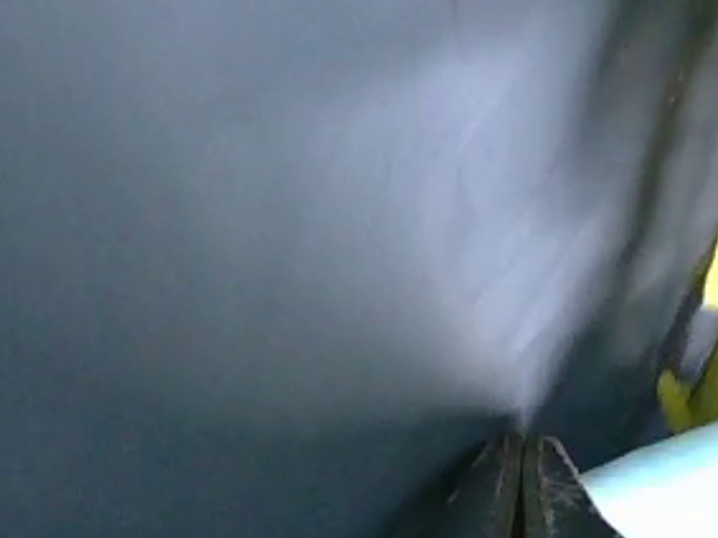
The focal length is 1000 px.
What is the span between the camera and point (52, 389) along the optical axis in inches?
3.21

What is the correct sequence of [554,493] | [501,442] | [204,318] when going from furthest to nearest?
[501,442] → [554,493] → [204,318]

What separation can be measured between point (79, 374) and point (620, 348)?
0.367 feet

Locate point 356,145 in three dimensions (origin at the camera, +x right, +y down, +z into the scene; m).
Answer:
(0.000, -0.011, 0.096)

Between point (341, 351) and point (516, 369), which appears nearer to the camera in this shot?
point (341, 351)

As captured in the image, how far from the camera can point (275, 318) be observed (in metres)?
0.098

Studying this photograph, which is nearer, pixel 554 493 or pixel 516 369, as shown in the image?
pixel 554 493

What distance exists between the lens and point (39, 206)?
0.074 metres

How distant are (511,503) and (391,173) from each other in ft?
0.147

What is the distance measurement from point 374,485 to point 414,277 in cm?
2.8

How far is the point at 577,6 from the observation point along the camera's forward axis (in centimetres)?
11.6

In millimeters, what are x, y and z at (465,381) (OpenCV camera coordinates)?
(14, 15, 131)

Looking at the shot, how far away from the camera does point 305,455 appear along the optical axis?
0.110m

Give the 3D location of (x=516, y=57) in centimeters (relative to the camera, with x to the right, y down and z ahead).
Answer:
(1.8, -2.3, 11.1)

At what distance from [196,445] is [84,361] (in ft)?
0.056

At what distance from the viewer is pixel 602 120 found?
134 millimetres

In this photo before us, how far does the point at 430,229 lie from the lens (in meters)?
0.110

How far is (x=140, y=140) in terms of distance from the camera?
3.05 inches

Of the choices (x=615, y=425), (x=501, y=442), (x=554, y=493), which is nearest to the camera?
(x=554, y=493)

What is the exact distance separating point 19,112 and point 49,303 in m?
0.015

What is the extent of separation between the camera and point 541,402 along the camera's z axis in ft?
0.500

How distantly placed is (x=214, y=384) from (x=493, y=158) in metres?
0.042

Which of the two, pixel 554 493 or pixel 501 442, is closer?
pixel 554 493
